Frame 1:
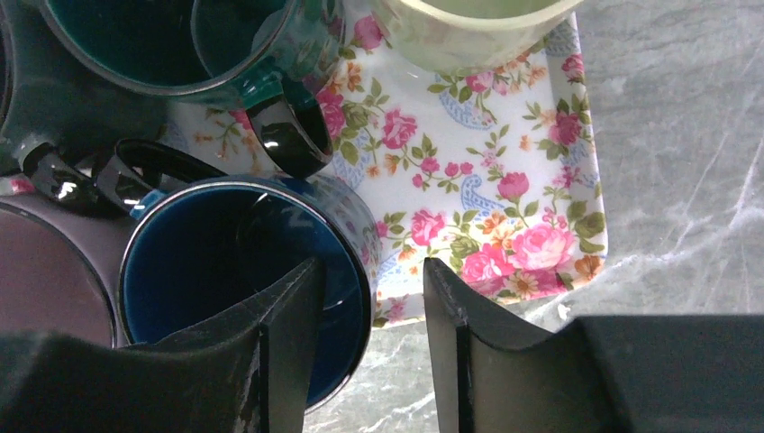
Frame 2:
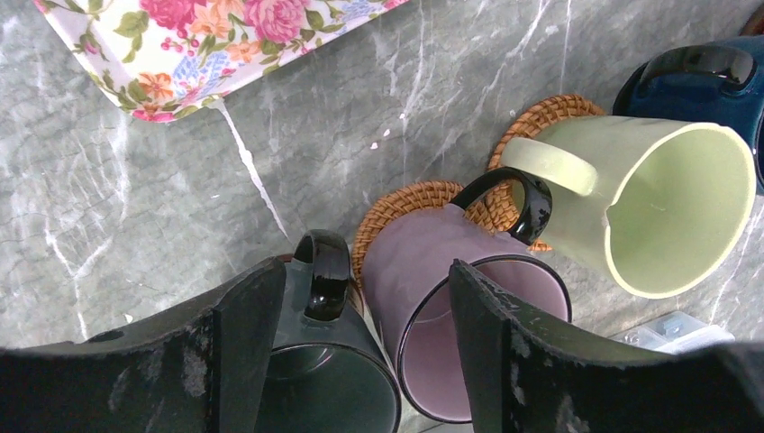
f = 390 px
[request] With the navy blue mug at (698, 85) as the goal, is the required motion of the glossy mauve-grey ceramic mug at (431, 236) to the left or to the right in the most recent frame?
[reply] right
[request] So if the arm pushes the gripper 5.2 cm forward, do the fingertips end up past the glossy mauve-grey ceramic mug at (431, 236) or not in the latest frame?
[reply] yes
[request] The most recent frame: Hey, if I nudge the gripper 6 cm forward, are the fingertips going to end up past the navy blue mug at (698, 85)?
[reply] no
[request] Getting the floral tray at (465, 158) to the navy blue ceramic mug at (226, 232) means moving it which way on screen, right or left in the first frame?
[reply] left
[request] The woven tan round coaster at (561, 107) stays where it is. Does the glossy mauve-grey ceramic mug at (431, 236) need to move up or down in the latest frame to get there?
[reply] up
